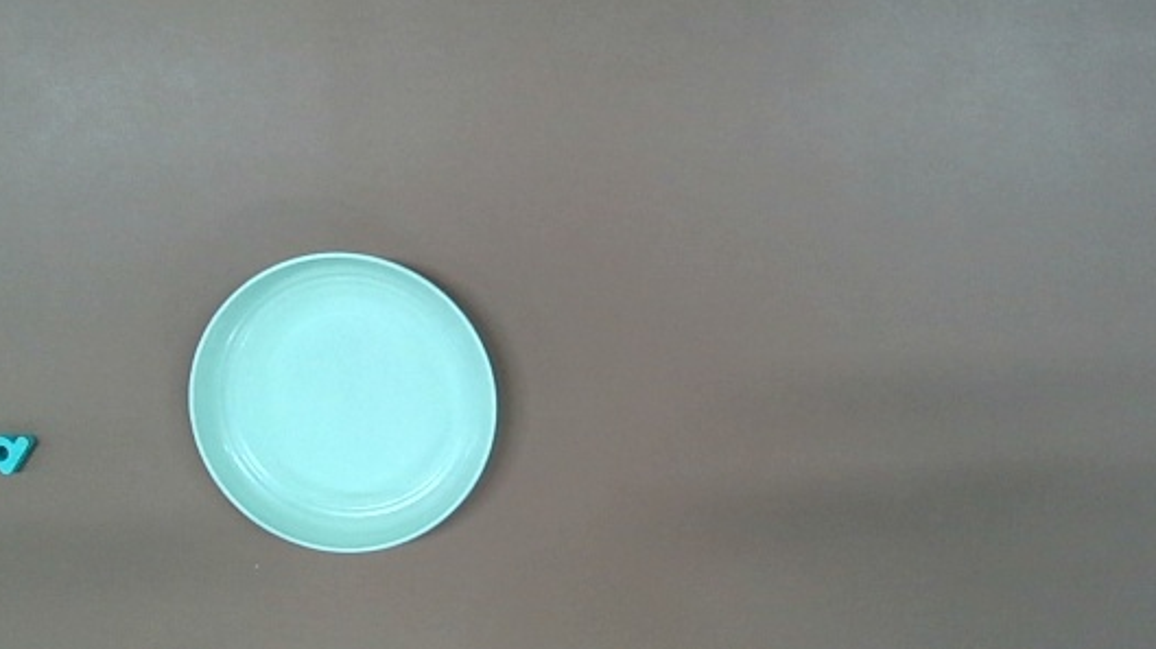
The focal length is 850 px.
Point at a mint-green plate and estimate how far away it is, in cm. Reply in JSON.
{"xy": [341, 379], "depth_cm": 56.2}
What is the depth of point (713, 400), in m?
0.563
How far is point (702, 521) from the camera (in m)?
0.580
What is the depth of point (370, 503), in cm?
57.6
